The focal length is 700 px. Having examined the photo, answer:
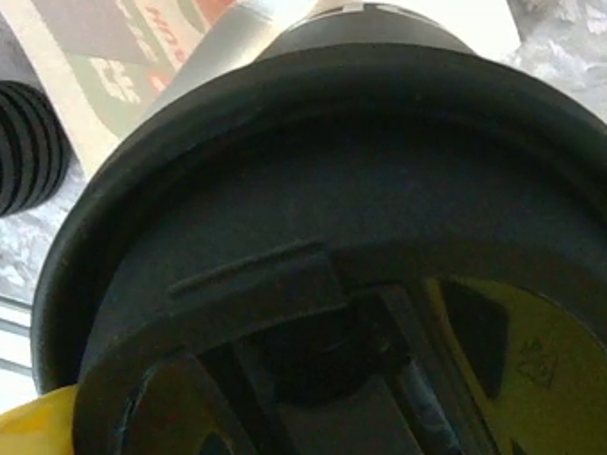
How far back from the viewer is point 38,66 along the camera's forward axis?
6.91 inches

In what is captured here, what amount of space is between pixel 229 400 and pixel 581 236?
41mm

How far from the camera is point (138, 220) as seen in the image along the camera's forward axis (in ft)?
0.284

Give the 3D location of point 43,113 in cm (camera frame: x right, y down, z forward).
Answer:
(-16.8, -7.5, 46.2)

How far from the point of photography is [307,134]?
7.9 cm

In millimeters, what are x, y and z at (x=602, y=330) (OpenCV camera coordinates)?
(30, 11, 69)

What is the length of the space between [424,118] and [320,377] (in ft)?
0.102

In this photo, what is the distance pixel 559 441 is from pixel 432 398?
16mm

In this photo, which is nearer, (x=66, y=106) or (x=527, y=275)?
(x=527, y=275)

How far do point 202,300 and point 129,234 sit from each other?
2.3 centimetres

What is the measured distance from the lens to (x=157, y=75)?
21.8cm

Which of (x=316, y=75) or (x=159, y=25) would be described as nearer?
(x=316, y=75)

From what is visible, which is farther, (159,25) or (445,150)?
(159,25)

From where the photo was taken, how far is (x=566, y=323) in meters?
0.072

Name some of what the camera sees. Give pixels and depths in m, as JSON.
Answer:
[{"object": "takeout coffee", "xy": [361, 270], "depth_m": 0.066}]

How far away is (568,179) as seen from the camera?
7.8cm

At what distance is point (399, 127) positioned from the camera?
0.078 m

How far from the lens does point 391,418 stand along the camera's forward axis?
0.079 metres
